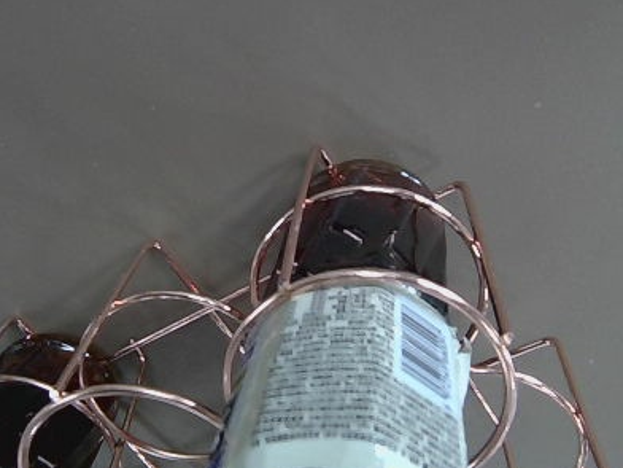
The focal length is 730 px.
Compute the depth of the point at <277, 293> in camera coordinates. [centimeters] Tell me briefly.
From the lens, the point at <277, 293> is about 21.2 cm away.
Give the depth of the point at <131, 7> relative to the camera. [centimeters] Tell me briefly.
The range from the camera to the point at <131, 7> is 27.7 cm.
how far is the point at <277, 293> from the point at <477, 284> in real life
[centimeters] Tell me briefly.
The point at <477, 284> and the point at <277, 293> sit about 15.9 cm from each other.
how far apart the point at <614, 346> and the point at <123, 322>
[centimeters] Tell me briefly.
distance from the point at <614, 346> to the point at <123, 322> is roughly 23.9 cm
